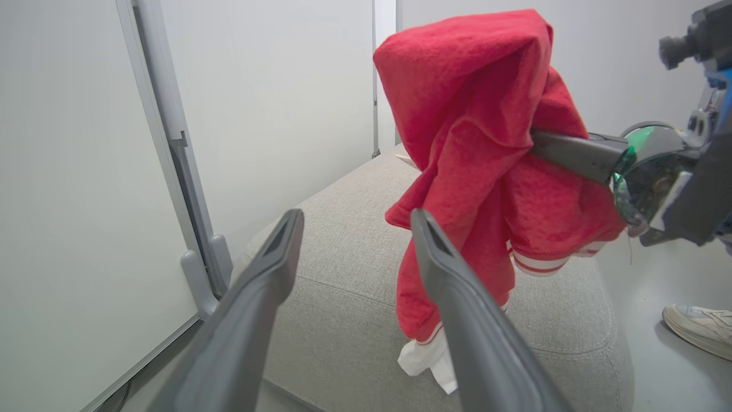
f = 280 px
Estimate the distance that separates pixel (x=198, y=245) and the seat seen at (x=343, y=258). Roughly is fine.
465 mm

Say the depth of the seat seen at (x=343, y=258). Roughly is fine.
393 mm

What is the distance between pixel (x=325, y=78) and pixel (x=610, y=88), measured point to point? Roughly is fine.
966 mm

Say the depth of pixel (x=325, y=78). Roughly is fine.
1029 mm

